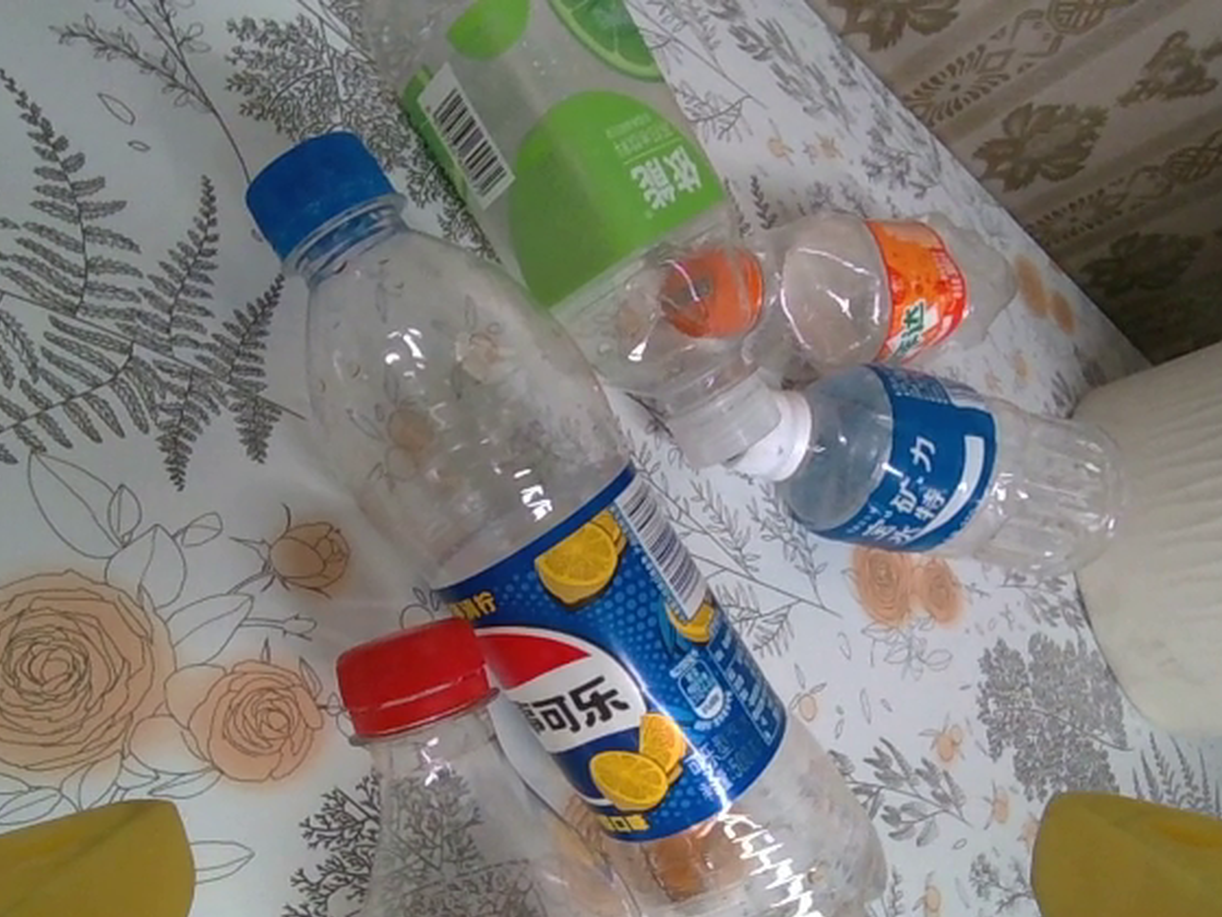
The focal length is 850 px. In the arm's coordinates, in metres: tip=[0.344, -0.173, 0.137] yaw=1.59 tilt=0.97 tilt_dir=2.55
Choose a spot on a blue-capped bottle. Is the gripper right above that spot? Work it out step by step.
Blue-capped bottle: at (546, 549)
Going straight down, the gripper lands at: (253, 811)
Offset right in the image ≈ 0.039 m
Offset up in the image ≈ 0.053 m
Image right, in the arm's axes = (cos(yaw), sin(yaw)) = (cos(1.59), sin(1.59)) = (-0.019, 1.000)
Image up, in the arm's axes = (-sin(yaw), cos(yaw)) = (-1.000, -0.019)
Move = offset right · image right + offset up · image up = 0.039 · (-0.019, 1.000) + 0.053 · (-1.000, -0.019) = (-0.054, 0.038) m
Target = tip + move = (0.344, -0.173) + (-0.054, 0.038) = (0.290, -0.135) m
Distance to move = √((-0.054)² + 0.038²) = 0.066 m
Lined up (within 0.02 m)? 0.066 ≥ 0.02, so no
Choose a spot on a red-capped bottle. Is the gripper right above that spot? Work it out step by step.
Red-capped bottle: at (481, 876)
Going straight down, the gripper lands at: (253, 811)
Offset right in the image ≈ 0.031 m
Offset up in the image ≈ -0.012 m
Image right, in the arm's axes = (cos(yaw), sin(yaw)) = (cos(1.59), sin(1.59)) = (-0.019, 1.000)
Image up, in the arm's axes = (-sin(yaw), cos(yaw)) = (-1.000, -0.019)
Move = offset right · image right + offset up · image up = 0.031 · (-0.019, 1.000) + (-0.012) · (-1.000, -0.019) = (0.011, 0.031) m
Target = tip + move = (0.344, -0.173) + (0.011, 0.031) = (0.355, -0.142) m
Distance to move = √(0.011² + 0.031²) = 0.033 m
Lined up (within 0.02 m)? 0.033 ≥ 0.02, so no
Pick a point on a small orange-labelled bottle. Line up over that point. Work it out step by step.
Small orange-labelled bottle: at (849, 295)
Going straight down, the gripper lands at: (253, 811)
Offset right in the image ≈ 0.169 m
Offset up in the image ≈ 0.166 m
Image right, in the arm's axes = (cos(yaw), sin(yaw)) = (cos(1.59), sin(1.59)) = (-0.019, 1.000)
Image up, in the arm's axes = (-sin(yaw), cos(yaw)) = (-1.000, -0.019)
Move = offset right · image right + offset up · image up = 0.169 · (-0.019, 1.000) + 0.166 · (-1.000, -0.019) = (-0.169, 0.166) m
Target = tip + move = (0.344, -0.173) + (-0.169, 0.166) = (0.175, -0.007) m
Distance to move = √((-0.169)² + 0.166²) = 0.237 m
Lined up before the move (within 0.02 m)? 0.237 ≥ 0.02, so no
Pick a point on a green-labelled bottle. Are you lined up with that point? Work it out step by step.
Green-labelled bottle: at (577, 153)
Going straight down, the gripper lands at: (253, 811)
Offset right in the image ≈ 0.047 m
Offset up in the image ≈ 0.158 m
Image right, in the arm's axes = (cos(yaw), sin(yaw)) = (cos(1.59), sin(1.59)) = (-0.019, 1.000)
Image up, in the arm's axes = (-sin(yaw), cos(yaw)) = (-1.000, -0.019)
Move = offset right · image right + offset up · image up = 0.047 · (-0.019, 1.000) + 0.158 · (-1.000, -0.019) = (-0.159, 0.044) m
Target = tip + move = (0.344, -0.173) + (-0.159, 0.044) = (0.185, -0.129) m
Distance to move = √((-0.159)² + 0.044²) = 0.165 m
Lined up (within 0.02 m)? 0.165 ≥ 0.02, so no
